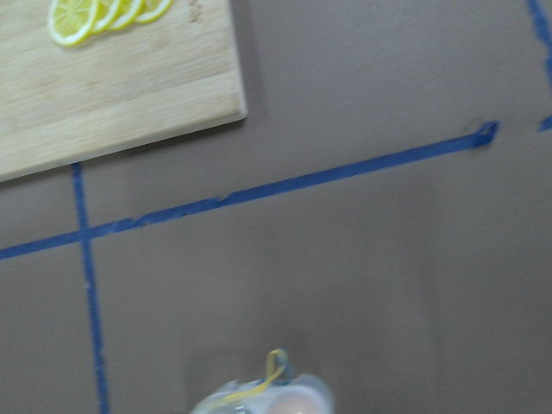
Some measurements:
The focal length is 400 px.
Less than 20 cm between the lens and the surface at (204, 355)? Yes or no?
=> no
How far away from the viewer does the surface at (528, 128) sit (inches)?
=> around 11.4 in
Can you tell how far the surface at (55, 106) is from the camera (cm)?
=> around 34.8 cm
